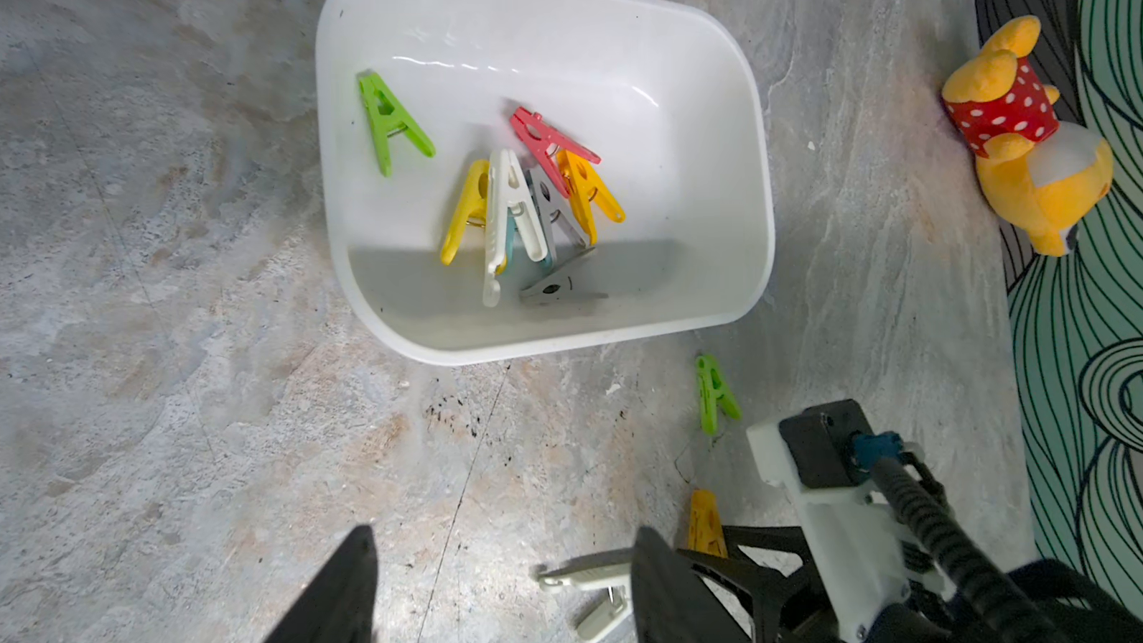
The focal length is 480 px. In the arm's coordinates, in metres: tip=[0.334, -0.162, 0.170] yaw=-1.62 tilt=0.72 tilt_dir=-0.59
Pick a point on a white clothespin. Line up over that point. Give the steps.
White clothespin: at (510, 198)
Going straight down, the gripper lands at: (371, 418)
Offset right in the image ≈ 0.067 m
Offset up in the image ≈ 0.107 m
Image right, in the arm's axes = (cos(yaw), sin(yaw)) = (cos(-1.62), sin(-1.62)) = (-0.049, -0.999)
Image up, in the arm's axes = (-sin(yaw), cos(yaw)) = (0.999, -0.049)
Move = offset right · image right + offset up · image up = 0.067 · (-0.049, -0.999) + 0.107 · (0.999, -0.049) = (0.104, -0.072) m
Target = tip + move = (0.334, -0.162) + (0.104, -0.072) = (0.438, -0.234) m
Length of the move = √(0.104² + (-0.072)²) = 0.126 m
Lined up before moving (within 0.02 m)? 0.126 ≥ 0.02, so no
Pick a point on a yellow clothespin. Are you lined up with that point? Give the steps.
Yellow clothespin: at (587, 186)
Going straight down, the gripper lands at: (371, 418)
Offset right in the image ≈ 0.122 m
Offset up in the image ≈ 0.122 m
Image right, in the arm's axes = (cos(yaw), sin(yaw)) = (cos(-1.62), sin(-1.62)) = (-0.049, -0.999)
Image up, in the arm's axes = (-sin(yaw), cos(yaw)) = (0.999, -0.049)
Move = offset right · image right + offset up · image up = 0.122 · (-0.049, -0.999) + 0.122 · (0.999, -0.049) = (0.116, -0.128) m
Target = tip + move = (0.334, -0.162) + (0.116, -0.128) = (0.450, -0.290) m
Length of the move = √(0.116² + (-0.128)²) = 0.173 m
Lined up (within 0.02 m)? 0.173 ≥ 0.02, so no
